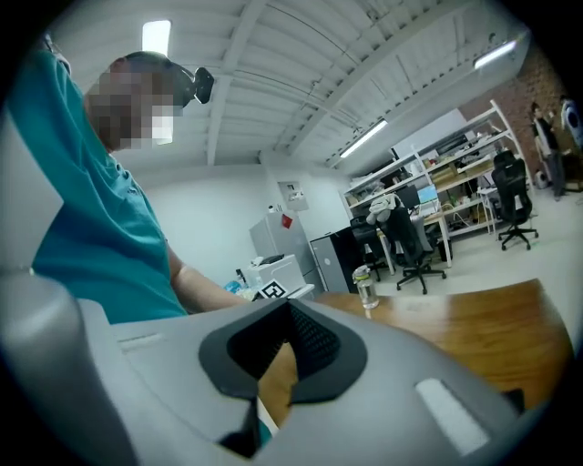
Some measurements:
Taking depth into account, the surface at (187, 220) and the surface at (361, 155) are 5.25 m apart.
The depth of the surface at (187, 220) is 2.28 m.
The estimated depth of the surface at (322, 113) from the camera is 2.43 m.
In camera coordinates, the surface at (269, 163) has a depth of 3.31 m.
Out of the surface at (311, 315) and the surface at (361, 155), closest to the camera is the surface at (311, 315).
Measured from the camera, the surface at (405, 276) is 2.07 m away.
